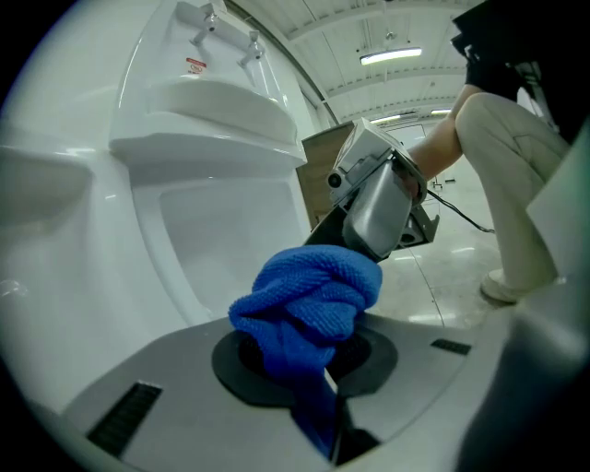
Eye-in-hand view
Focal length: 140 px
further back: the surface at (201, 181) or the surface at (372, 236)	the surface at (201, 181)
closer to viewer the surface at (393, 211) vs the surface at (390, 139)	the surface at (393, 211)
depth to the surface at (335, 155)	81.2cm
